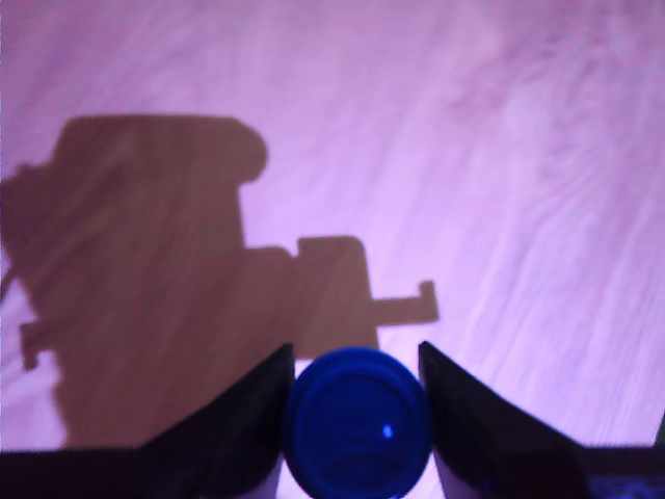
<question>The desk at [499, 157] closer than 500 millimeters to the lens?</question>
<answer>Yes</answer>
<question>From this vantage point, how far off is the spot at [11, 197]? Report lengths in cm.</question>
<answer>20.7 centimeters</answer>
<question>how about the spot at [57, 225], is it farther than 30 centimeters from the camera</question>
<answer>No</answer>
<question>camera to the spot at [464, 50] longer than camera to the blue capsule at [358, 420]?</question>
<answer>Yes</answer>
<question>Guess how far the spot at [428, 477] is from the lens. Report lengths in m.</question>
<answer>0.214 meters</answer>
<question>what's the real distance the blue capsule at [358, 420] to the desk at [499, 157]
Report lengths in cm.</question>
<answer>17.7 centimeters</answer>
